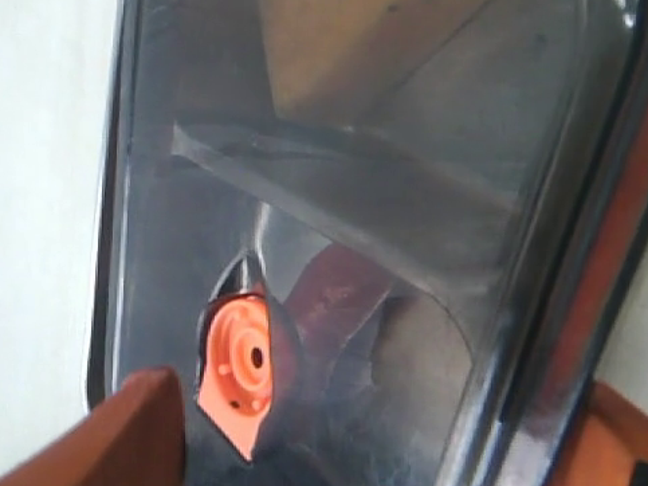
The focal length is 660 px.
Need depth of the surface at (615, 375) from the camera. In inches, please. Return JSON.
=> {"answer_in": 7.0}
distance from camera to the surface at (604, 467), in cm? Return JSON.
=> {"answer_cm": 9.2}
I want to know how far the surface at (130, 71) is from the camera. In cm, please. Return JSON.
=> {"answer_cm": 21.0}
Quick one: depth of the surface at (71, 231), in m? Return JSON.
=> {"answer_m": 0.382}
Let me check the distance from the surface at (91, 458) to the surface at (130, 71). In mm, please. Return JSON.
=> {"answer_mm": 150}
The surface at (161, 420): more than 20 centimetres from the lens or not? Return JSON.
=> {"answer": false}
